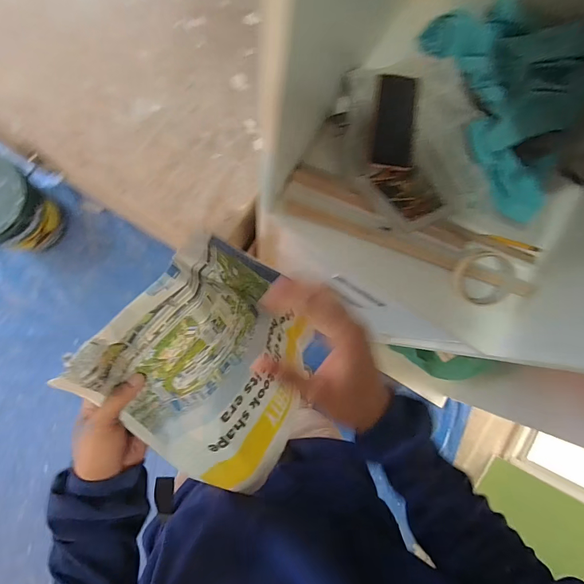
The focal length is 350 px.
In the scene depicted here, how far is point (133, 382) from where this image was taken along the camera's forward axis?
32.6 cm

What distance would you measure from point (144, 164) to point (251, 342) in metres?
0.544

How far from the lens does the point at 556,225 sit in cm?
64.4

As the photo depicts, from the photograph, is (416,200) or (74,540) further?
(416,200)

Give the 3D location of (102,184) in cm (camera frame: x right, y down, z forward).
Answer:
(-39.5, -21.9, 71.9)

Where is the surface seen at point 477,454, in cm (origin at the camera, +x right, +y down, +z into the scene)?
(80.9, 72.1, 154.2)

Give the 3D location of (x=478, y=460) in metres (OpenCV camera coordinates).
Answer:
(0.817, 0.749, 1.540)

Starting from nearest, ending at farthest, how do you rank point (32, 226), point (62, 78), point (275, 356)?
point (275, 356) < point (62, 78) < point (32, 226)

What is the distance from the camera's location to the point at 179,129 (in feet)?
2.457

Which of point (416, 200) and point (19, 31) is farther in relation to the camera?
point (19, 31)

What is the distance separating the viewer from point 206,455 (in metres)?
0.374

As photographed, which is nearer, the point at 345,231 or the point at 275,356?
the point at 275,356

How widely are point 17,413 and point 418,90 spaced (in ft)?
5.980

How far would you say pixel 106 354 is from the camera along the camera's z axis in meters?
0.304

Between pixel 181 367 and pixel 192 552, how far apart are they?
241 mm

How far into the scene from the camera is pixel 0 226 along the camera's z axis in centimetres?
111.1

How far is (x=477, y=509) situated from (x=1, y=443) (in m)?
1.799

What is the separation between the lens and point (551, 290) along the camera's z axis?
2.127 feet

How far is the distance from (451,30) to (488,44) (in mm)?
65

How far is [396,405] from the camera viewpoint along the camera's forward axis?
0.307 metres

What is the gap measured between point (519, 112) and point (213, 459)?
2.200 ft

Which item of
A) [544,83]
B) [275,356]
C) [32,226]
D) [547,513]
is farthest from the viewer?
[547,513]

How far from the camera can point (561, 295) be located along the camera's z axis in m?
0.635
